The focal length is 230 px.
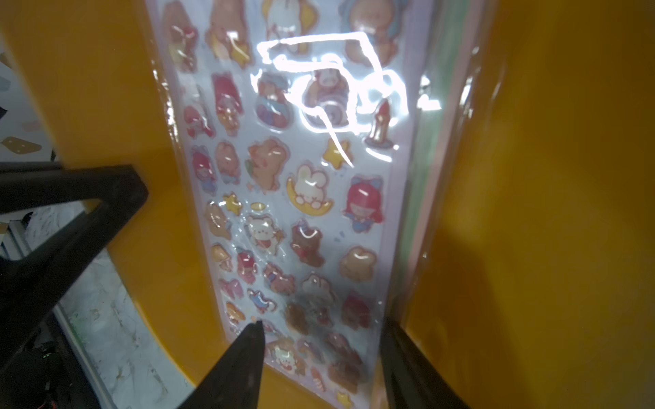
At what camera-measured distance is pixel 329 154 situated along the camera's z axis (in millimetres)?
74

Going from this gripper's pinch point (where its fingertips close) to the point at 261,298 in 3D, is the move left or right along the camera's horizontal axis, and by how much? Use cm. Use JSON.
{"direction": "left", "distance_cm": 3.1}

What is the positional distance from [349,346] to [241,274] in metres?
0.060

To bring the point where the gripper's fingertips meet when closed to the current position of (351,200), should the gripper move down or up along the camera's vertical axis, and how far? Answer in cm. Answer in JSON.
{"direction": "up", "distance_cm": 5.2}

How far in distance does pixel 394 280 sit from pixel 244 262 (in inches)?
2.72

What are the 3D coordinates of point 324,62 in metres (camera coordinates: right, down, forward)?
(0.000, -0.037, 0.064)

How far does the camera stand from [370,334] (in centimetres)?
9.5

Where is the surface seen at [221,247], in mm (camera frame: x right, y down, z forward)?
(-50, 20, 114)

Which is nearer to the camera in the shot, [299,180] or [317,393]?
[299,180]

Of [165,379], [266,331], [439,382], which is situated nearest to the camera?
[439,382]

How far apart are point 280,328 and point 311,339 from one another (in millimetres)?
18

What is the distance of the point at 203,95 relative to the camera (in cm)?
8.5

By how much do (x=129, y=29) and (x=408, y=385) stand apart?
0.480ft

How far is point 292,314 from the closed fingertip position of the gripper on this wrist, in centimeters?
2.2

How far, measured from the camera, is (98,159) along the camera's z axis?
3.53 inches

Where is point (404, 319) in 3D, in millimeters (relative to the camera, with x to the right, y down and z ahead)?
(32, 42, 89)

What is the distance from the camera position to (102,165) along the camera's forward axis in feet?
0.299

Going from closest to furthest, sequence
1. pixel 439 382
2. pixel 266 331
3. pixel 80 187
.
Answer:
pixel 439 382
pixel 80 187
pixel 266 331

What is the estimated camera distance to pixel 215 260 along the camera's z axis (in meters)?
0.121

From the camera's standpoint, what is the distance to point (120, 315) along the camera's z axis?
0.847ft

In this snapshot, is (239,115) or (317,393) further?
(317,393)

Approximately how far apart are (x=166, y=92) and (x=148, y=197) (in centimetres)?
4.5

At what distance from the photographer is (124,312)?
10.11 inches

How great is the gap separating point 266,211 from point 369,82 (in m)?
0.058

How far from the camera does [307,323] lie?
0.108 m

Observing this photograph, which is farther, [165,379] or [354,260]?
[165,379]

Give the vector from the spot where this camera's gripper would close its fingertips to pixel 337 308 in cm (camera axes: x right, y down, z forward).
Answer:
(0.6, -0.9, 0.2)
